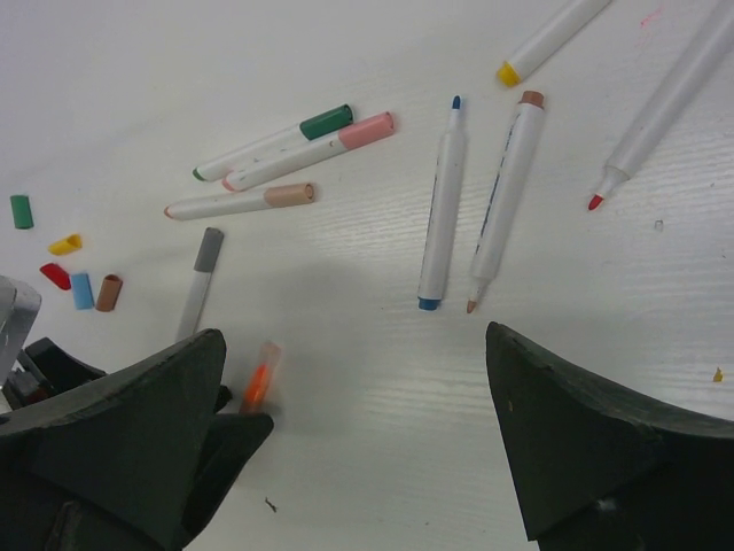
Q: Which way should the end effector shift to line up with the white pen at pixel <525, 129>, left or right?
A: Right
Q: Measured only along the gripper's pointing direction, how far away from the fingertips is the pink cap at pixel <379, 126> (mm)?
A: 143 millimeters
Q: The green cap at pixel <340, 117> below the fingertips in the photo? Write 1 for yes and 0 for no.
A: 0
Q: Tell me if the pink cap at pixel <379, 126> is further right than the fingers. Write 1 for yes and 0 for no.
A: 1
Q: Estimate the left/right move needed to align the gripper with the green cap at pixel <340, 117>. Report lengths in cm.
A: 1 centimeter to the left
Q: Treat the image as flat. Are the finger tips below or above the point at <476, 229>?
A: Below
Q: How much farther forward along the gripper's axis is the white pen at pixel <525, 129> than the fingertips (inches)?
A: 5 inches
